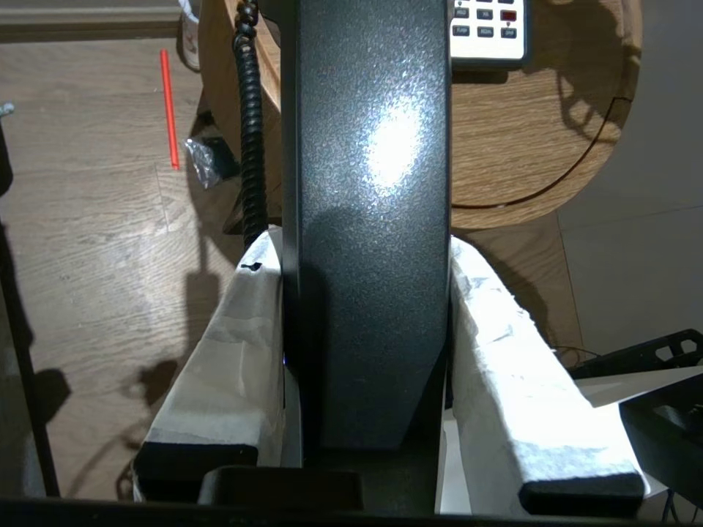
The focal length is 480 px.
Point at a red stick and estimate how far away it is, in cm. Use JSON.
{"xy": [169, 110], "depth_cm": 90.1}
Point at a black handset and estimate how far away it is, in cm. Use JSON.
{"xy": [367, 146], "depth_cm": 8.9}
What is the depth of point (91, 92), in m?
0.860
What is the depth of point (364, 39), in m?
0.089
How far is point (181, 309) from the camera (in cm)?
87.6
